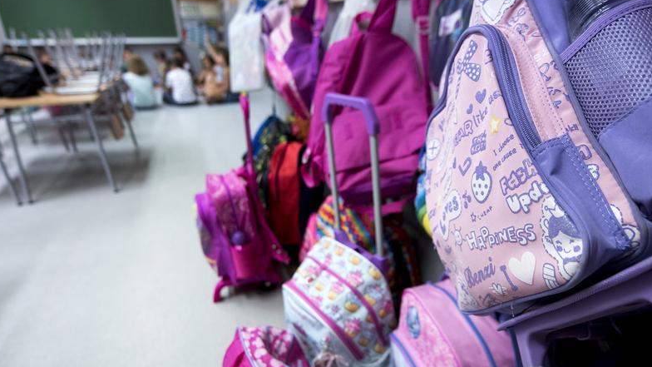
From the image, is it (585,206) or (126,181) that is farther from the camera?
(126,181)

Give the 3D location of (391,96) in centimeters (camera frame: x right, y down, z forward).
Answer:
(17, -22, 105)

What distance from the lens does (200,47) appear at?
661cm

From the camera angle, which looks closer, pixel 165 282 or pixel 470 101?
pixel 470 101

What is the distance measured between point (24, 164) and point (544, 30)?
377cm

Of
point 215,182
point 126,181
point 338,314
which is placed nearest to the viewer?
point 338,314

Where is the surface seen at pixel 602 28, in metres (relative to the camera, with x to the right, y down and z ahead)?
(0.26, -0.15, 0.37)

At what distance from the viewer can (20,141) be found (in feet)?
12.9

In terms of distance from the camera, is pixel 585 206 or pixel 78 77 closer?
pixel 585 206

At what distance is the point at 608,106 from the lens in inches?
14.2

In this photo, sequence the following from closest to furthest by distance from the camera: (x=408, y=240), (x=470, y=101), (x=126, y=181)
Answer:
1. (x=470, y=101)
2. (x=408, y=240)
3. (x=126, y=181)

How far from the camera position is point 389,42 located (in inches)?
42.0

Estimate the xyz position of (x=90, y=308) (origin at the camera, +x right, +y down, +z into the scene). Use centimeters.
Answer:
(-85, 46, 150)

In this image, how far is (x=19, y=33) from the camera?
5881 mm

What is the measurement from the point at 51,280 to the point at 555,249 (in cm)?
192

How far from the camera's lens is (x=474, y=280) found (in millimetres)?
457

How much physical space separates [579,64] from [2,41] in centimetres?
581

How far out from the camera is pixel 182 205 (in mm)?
2359

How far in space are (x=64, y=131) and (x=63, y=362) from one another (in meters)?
3.16

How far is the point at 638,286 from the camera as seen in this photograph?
32 centimetres

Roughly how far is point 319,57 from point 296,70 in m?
0.10

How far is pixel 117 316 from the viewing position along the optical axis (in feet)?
4.74

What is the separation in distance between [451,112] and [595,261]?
0.96 feet
